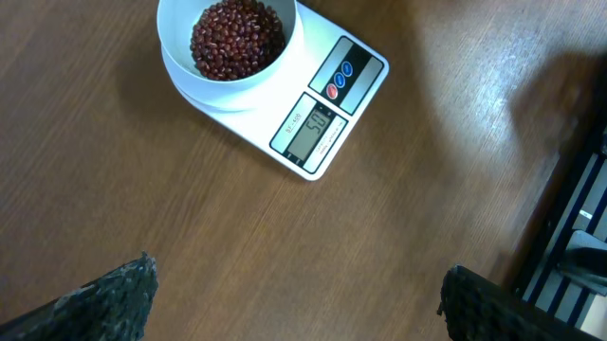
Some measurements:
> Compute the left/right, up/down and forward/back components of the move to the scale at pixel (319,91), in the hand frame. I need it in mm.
right 16 millimeters; up 6 millimeters; forward 250 millimeters
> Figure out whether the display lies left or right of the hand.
right
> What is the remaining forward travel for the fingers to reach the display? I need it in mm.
233 millimeters
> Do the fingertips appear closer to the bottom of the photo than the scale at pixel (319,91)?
yes
